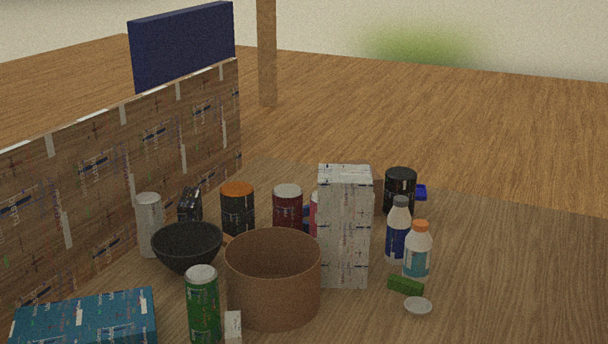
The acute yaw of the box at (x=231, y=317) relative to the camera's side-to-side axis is 83 degrees.
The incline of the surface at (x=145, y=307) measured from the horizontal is 0 degrees.
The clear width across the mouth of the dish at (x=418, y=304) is 43 mm.
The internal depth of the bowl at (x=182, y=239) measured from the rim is 65 mm.
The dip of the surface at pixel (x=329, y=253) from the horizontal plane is 90 degrees.
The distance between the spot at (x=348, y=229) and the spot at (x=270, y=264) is 185 mm.
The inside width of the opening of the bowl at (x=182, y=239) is 132 mm.
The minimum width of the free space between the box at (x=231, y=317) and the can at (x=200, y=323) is 6 mm.
